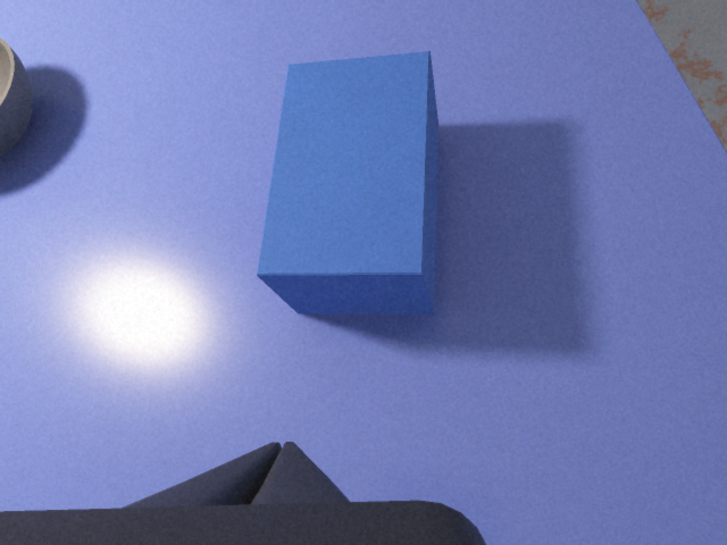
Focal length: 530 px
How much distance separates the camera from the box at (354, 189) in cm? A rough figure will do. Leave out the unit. 26
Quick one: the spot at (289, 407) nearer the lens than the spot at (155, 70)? yep
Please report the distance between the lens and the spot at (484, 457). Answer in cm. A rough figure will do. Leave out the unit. 26
